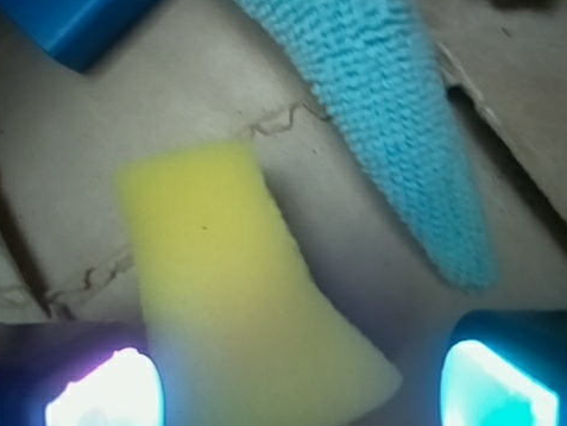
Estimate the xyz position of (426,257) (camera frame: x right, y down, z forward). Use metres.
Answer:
(0.035, 0.011, 0.097)

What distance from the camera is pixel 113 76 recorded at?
0.099 m

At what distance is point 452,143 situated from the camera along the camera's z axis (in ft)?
0.257

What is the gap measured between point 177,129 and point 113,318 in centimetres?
5.0

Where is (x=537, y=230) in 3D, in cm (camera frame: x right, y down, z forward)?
(6.4, 0.4, 9.6)

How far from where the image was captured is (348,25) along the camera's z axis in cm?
6.7

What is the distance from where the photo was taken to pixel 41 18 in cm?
8.3

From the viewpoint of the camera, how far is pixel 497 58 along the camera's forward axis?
0.312 ft

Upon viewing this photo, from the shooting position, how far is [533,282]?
9.5 cm

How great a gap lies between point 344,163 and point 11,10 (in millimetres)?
86

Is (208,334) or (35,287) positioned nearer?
(208,334)

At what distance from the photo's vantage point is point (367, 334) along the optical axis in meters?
0.096

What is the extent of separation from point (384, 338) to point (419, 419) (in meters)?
0.021

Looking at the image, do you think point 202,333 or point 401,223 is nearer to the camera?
point 202,333

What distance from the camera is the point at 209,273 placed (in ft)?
0.244
